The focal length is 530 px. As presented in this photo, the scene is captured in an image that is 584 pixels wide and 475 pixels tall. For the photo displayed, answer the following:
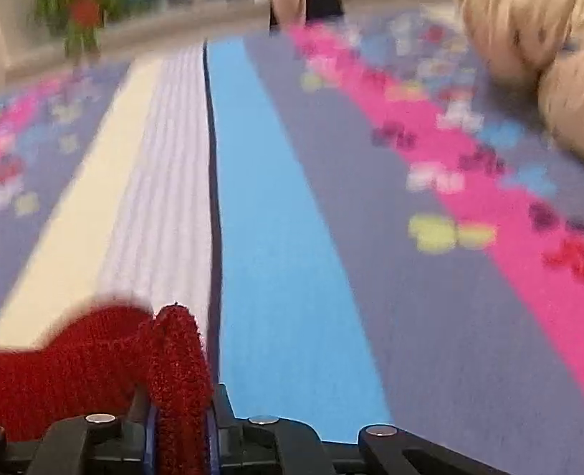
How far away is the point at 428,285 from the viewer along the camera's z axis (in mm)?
402

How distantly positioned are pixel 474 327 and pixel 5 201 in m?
0.627

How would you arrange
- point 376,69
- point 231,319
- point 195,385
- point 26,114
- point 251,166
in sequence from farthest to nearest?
point 26,114 → point 376,69 → point 251,166 → point 231,319 → point 195,385

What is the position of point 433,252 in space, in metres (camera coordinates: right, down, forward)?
(0.120, 0.011, 0.442)

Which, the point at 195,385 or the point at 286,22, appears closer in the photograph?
the point at 195,385

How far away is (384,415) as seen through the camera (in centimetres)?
29.7

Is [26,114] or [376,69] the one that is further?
[26,114]

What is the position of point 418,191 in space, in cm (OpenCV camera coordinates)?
(13.1, -4.7, 54.0)

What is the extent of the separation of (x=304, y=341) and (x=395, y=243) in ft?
0.470

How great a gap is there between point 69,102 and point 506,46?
3.054 ft

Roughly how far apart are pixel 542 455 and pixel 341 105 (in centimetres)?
64.6

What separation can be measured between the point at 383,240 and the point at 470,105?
39.3 cm

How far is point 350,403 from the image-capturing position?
0.308 m

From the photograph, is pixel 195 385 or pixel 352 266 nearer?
pixel 195 385

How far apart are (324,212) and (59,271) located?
0.872 ft

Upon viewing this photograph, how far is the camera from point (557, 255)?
417 mm

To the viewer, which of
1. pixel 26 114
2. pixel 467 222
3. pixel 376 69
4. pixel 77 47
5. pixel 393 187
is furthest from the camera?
pixel 77 47

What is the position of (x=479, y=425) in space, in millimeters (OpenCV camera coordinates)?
(111, 103, 281)

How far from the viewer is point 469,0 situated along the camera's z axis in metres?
0.631

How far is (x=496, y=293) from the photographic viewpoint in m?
0.385

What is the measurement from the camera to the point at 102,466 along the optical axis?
0.083m

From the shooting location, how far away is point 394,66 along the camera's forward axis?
3.234 feet

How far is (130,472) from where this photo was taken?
3.35 inches
